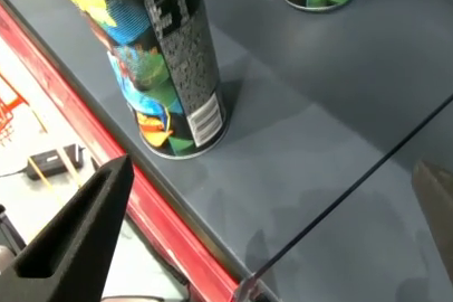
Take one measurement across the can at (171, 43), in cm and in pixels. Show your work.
Actual span ~ 5.7 cm
Edge pixels: (115, 73), (208, 24)
Apparent span = sqrt((208 - 115)**2 + (73 - 24)**2) = 105 px
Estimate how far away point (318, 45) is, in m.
0.307
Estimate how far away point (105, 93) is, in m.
0.297
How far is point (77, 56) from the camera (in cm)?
32.3
